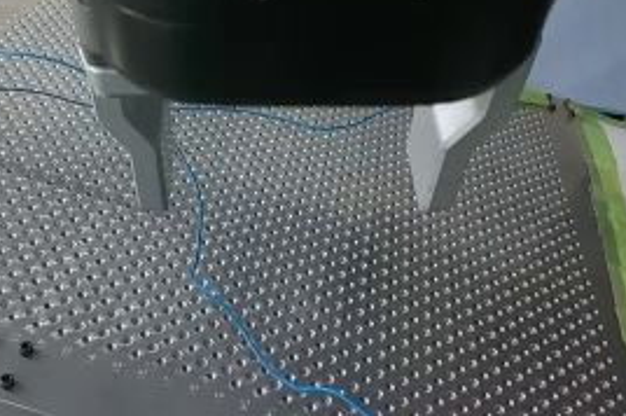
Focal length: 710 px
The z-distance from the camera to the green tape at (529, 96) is 1.028 metres.
